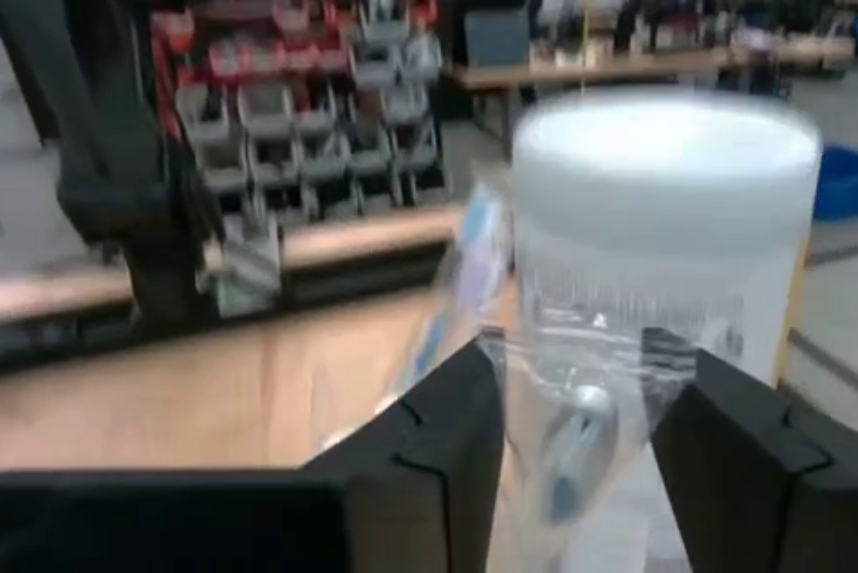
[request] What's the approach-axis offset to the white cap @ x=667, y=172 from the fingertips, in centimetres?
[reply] 6.5 centimetres.
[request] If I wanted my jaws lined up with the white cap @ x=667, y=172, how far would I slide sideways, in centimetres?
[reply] 3.2 centimetres to the right.
